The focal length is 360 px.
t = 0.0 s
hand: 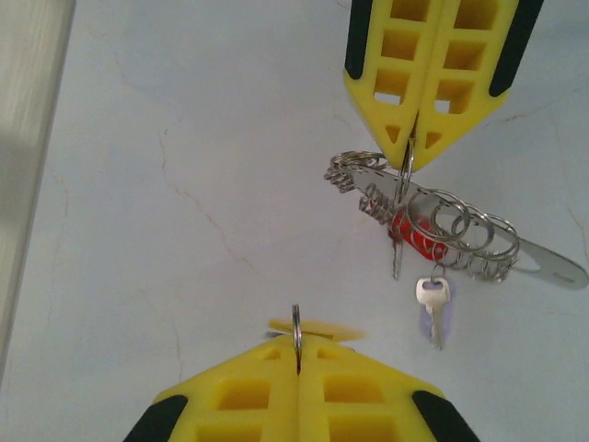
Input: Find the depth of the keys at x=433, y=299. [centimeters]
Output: 27.7 cm
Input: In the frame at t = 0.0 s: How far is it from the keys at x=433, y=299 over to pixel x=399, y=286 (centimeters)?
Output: 2.6 cm
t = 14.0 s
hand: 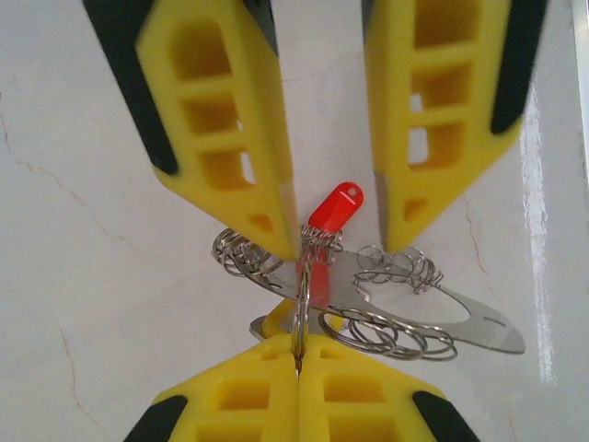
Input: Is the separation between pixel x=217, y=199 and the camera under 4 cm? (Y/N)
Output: N
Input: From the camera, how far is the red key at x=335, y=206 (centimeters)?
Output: 24.8 cm
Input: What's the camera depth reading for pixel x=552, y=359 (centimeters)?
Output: 23.2 cm
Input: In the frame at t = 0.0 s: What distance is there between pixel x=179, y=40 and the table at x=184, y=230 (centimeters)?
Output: 24.1 cm
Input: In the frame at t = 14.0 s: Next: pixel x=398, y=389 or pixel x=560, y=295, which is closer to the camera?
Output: pixel x=398, y=389
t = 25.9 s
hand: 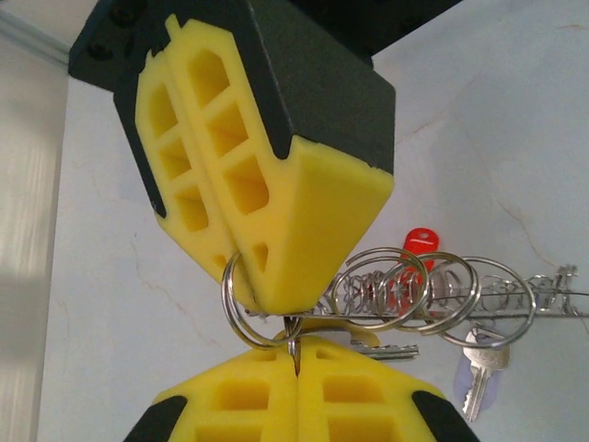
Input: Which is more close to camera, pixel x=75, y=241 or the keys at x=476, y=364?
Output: the keys at x=476, y=364
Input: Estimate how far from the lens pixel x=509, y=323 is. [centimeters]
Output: 21.0 cm
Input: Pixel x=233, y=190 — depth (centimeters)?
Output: 7.5 cm
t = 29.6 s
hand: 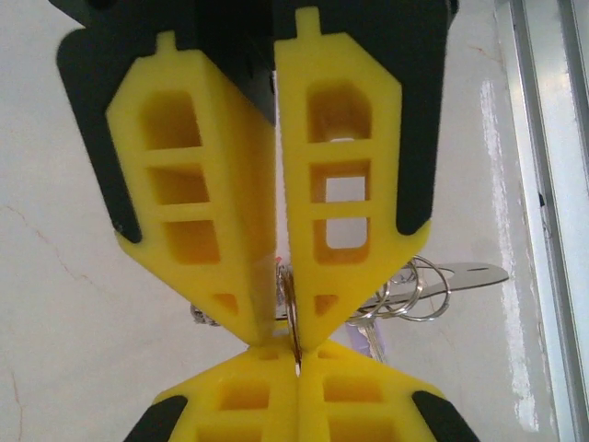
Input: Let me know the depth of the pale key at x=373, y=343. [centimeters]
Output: 25.0 cm
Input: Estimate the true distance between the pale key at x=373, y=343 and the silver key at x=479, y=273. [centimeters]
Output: 8.6 cm
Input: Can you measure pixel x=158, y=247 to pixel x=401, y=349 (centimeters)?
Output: 22.2 cm
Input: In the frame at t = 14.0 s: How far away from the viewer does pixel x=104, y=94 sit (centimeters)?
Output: 31.5 cm
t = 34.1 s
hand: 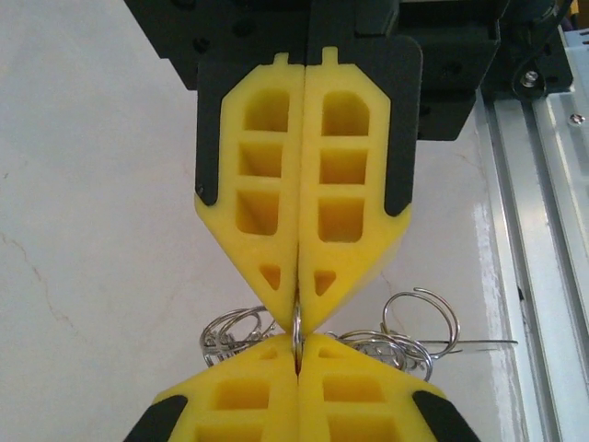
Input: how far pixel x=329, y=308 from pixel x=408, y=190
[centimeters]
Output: 3.2 cm
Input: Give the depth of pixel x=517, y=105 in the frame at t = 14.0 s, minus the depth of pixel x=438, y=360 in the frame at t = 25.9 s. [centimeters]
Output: -16.1 cm
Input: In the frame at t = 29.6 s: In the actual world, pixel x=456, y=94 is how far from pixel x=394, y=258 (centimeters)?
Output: 23.8 cm
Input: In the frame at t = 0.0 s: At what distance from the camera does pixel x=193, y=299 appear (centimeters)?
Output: 36.8 cm
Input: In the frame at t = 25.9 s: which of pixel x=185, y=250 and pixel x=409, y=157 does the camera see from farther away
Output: pixel x=409, y=157
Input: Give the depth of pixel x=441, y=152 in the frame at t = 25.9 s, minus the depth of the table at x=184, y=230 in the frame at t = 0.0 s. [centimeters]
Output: -13.5 cm
